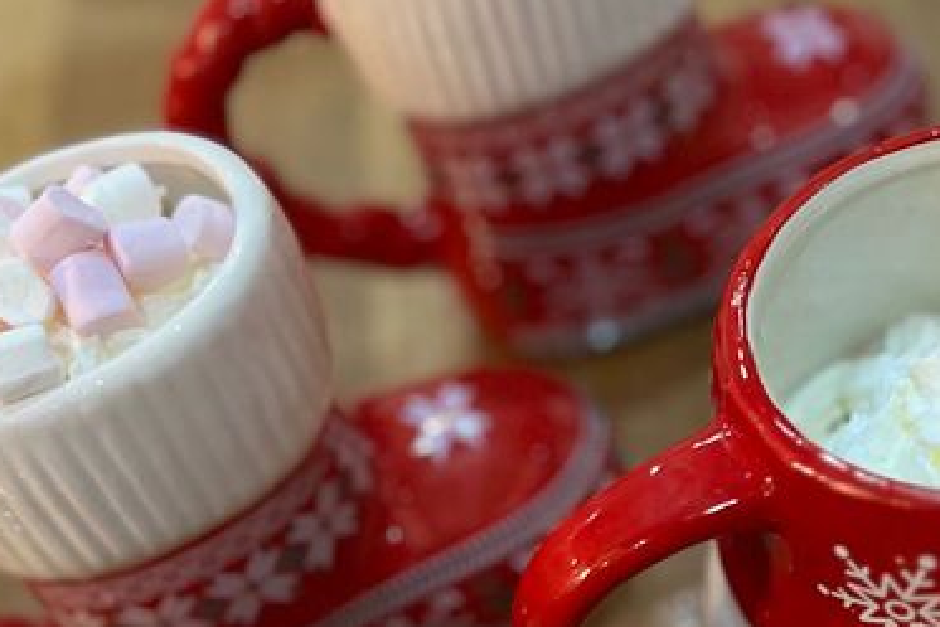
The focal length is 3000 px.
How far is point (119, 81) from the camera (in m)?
0.894
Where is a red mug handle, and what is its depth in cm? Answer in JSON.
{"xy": [611, 562], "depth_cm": 54.4}
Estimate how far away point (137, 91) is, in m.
0.884
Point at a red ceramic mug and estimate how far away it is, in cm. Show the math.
Position in the image: (558, 89)
Edges: (187, 44), (913, 119)
Size in pixels = sqrt((913 - 187)^2 + (119 - 44)^2) = 730 px
Actual size ≈ 17.0 cm
Depth = focal length * actual size / size in pixels = 3000 * 17.0 / 730 = 69.9 cm
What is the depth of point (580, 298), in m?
0.738
